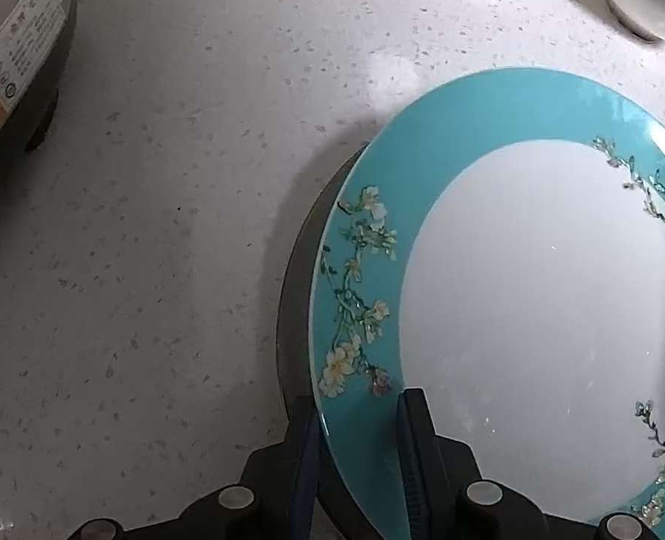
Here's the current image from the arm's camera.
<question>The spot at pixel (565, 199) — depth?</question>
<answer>Around 17.9cm.</answer>
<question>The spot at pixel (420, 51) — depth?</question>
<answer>Around 19.2cm.</answer>
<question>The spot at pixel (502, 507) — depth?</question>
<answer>Around 6.9cm.</answer>
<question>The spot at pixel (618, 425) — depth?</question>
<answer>Around 14.2cm.</answer>
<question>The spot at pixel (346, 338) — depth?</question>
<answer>Around 13.2cm.</answer>
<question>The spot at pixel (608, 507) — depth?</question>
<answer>Around 12.8cm.</answer>
